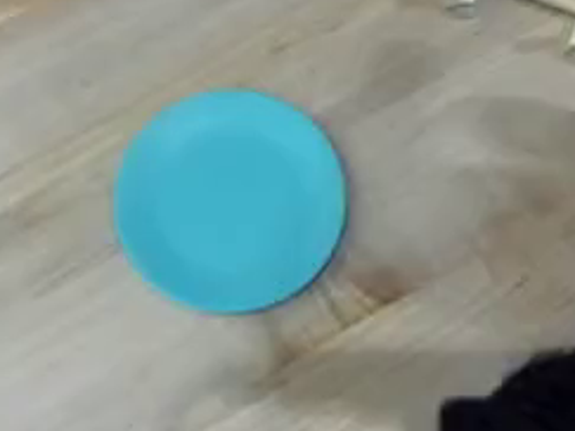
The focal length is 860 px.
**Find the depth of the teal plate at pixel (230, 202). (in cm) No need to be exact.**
45 cm

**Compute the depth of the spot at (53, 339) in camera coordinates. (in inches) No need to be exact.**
17 in

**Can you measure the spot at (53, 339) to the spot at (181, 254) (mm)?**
75 mm

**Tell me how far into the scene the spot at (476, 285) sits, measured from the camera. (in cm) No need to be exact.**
43 cm

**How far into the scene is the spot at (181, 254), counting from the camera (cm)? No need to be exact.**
44 cm

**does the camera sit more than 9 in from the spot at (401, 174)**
yes

